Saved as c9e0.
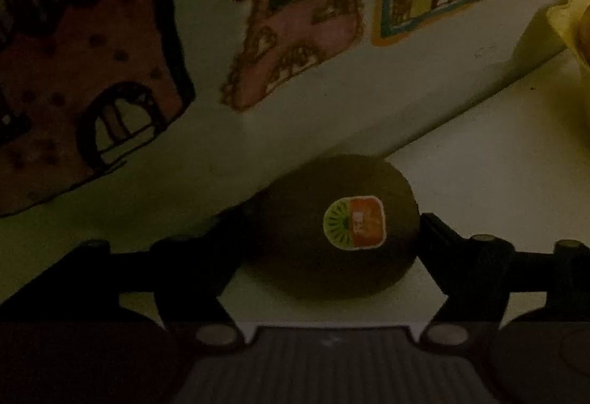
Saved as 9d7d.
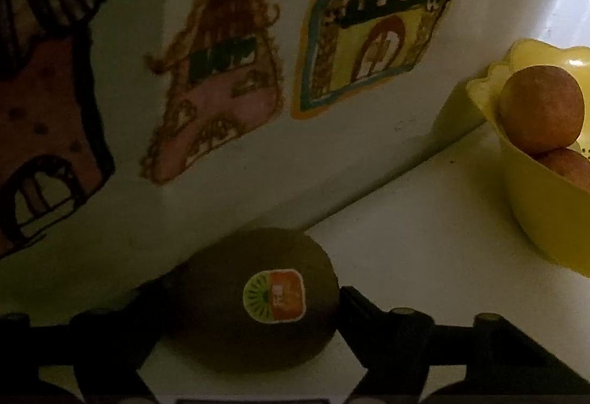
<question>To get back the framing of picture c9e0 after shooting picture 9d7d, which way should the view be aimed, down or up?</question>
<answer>down</answer>
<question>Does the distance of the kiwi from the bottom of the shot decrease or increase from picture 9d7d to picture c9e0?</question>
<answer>increase</answer>
